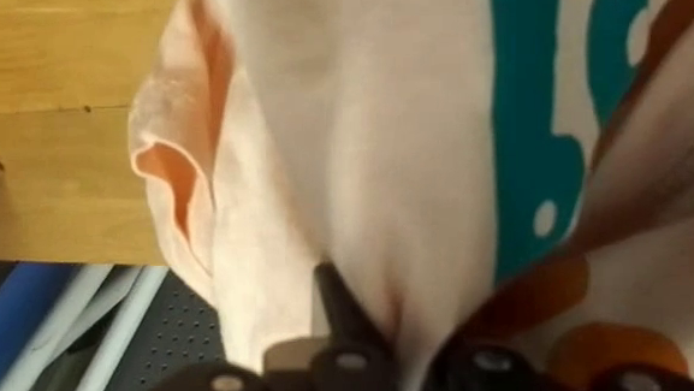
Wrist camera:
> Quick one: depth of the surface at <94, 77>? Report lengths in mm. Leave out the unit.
466
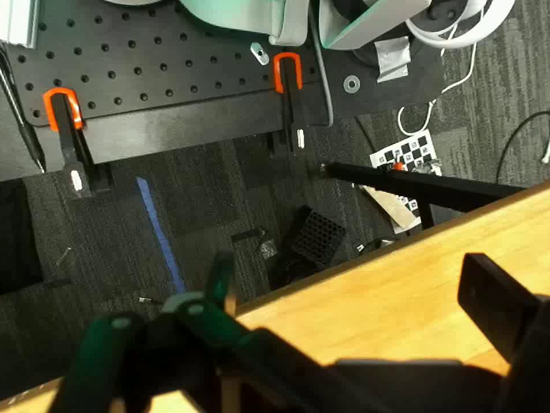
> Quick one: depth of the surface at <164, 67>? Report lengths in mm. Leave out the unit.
427
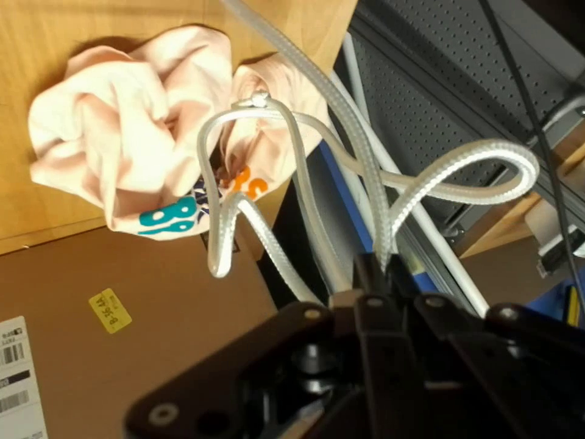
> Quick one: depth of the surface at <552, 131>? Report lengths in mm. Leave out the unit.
823
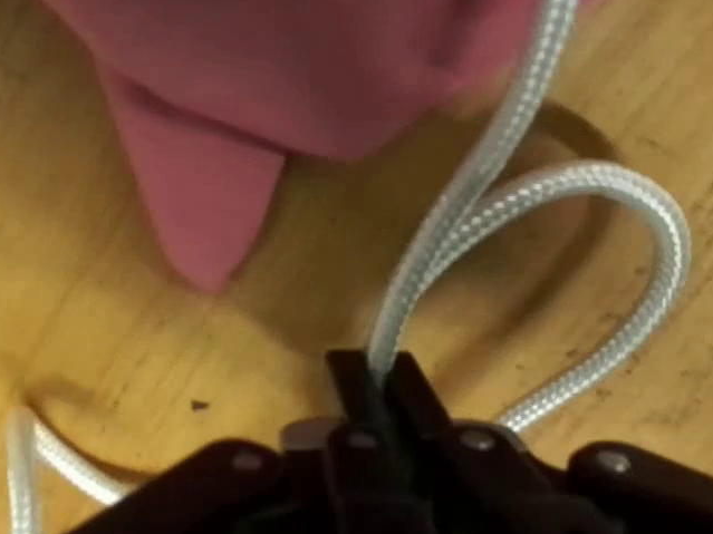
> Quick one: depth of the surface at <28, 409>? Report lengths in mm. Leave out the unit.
188
